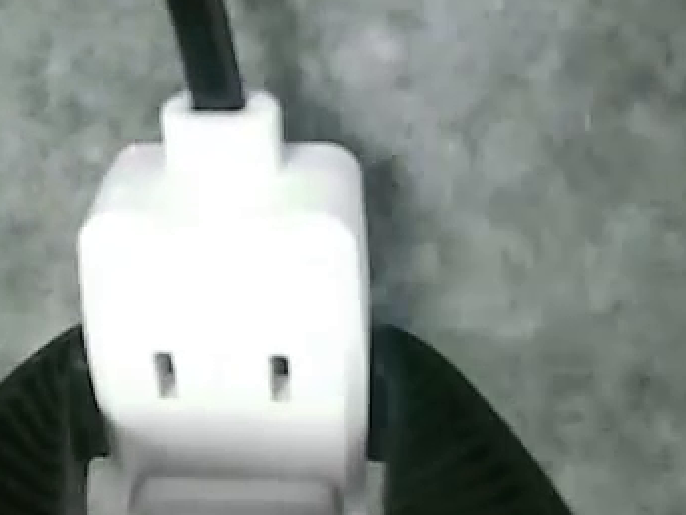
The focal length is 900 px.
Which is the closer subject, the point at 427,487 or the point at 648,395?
the point at 427,487

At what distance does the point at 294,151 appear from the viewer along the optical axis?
0.10 metres

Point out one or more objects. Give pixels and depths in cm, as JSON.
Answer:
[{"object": "white single socket", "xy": [224, 292], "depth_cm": 9.7}]

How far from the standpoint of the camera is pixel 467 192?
0.376ft

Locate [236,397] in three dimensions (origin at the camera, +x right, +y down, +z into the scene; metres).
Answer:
(-0.012, 0.016, 0.105)

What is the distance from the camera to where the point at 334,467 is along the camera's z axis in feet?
0.36

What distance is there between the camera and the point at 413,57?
0.344 feet

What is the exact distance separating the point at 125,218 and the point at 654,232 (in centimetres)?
6.7

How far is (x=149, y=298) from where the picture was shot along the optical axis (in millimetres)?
98

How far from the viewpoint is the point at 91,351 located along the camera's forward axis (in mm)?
103

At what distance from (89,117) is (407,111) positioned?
39 millimetres

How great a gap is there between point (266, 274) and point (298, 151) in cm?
1.5

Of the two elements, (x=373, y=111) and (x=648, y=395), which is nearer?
(x=373, y=111)

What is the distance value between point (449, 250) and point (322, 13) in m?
0.04

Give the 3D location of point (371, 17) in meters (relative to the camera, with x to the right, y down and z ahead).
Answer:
(0.003, -0.027, 0.102)

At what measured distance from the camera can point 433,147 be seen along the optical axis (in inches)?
4.38

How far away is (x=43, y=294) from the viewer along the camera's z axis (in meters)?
0.12
